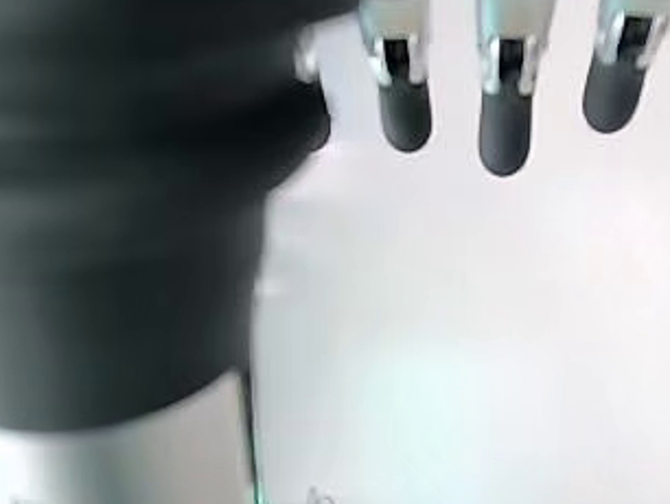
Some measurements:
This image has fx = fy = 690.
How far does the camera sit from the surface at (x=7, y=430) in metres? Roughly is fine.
0.08
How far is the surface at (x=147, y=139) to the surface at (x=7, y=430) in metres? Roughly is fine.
0.04
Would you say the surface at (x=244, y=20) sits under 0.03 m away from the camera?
No
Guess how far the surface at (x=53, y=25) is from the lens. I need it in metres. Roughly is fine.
0.06
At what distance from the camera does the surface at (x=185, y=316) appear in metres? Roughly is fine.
0.08
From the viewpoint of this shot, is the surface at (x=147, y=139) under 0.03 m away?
No
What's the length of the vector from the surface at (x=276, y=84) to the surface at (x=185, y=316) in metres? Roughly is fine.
0.03
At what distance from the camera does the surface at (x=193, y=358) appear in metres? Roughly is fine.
0.08
